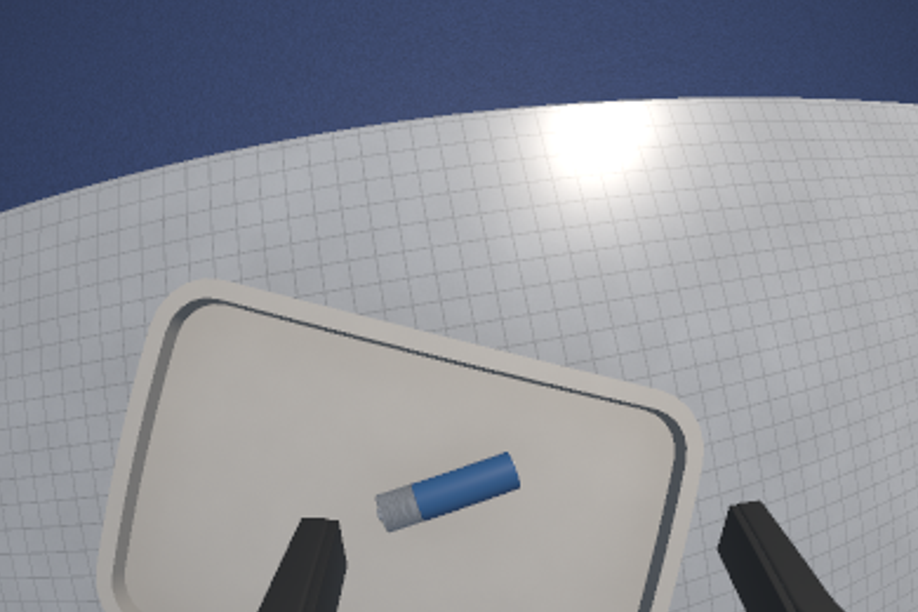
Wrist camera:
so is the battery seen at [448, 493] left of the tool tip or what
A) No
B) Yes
B

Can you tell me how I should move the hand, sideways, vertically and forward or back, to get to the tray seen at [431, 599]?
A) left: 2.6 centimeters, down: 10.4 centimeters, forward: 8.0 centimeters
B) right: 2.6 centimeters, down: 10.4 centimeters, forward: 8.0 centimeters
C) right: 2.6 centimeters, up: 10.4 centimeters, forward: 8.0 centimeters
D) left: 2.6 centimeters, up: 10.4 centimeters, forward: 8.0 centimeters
A

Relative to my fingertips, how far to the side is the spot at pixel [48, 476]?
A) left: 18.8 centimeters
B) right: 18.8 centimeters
A

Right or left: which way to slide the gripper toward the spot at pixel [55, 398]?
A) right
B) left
B

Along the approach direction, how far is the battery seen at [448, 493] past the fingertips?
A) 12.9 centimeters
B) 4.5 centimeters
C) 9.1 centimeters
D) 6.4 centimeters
C

